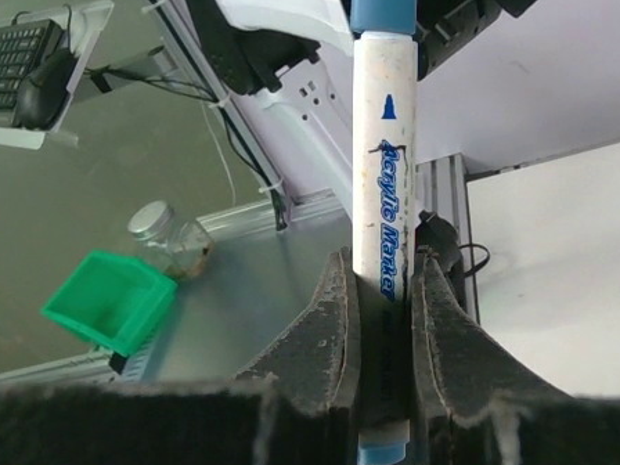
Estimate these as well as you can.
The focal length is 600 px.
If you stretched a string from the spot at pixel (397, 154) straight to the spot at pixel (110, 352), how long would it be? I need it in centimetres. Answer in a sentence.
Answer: As the crow flies, the spot at pixel (397, 154) to the spot at pixel (110, 352) is 84.8 centimetres.
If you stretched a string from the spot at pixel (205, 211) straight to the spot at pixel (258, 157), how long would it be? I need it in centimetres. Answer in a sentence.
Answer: As the crow flies, the spot at pixel (205, 211) to the spot at pixel (258, 157) is 21.7 centimetres.
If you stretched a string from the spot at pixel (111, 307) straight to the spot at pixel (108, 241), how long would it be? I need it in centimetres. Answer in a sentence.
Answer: As the crow flies, the spot at pixel (111, 307) to the spot at pixel (108, 241) is 29.8 centimetres.
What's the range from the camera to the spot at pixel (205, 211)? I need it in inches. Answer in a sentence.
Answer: The camera is separated from the spot at pixel (205, 211) by 44.2 inches.
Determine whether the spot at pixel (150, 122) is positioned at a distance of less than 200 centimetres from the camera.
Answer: Yes.
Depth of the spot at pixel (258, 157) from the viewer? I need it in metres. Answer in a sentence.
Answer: The spot at pixel (258, 157) lies at roughly 0.952 metres from the camera.
